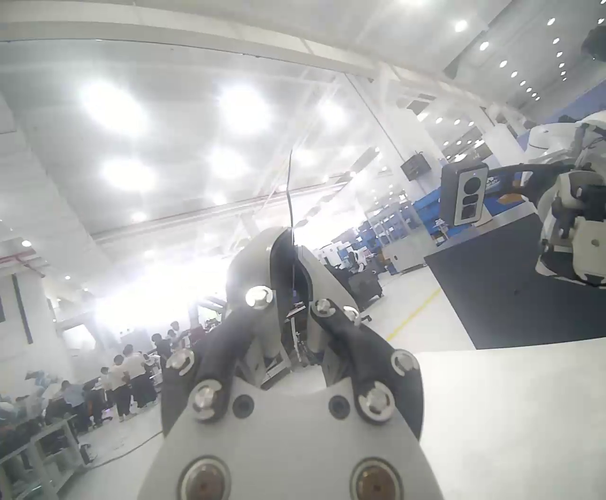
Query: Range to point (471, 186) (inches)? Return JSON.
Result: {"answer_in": 8.9}
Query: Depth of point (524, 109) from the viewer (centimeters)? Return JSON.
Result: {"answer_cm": 524.1}
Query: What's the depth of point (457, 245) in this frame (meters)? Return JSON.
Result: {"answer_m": 0.785}
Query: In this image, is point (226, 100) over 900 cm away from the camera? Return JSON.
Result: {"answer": false}
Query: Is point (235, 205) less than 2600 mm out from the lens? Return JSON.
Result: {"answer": false}
